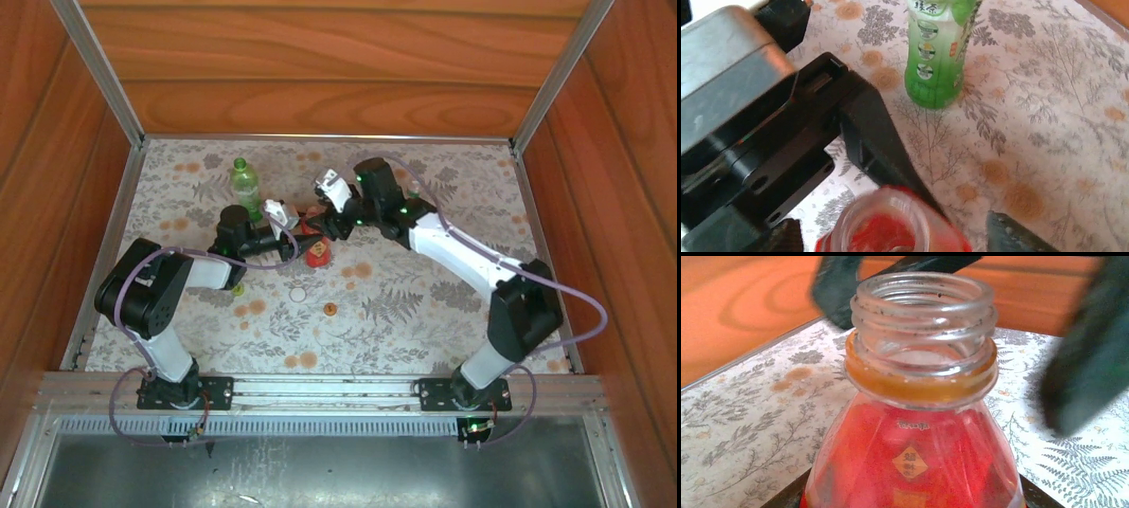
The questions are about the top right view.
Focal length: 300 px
The left/right displacement of the green bottle at (941, 17) relative to the tool tip is 4.0 centimetres right.
From where the picture was taken, the green bottle at (941, 17) is about 24.1 centimetres away.
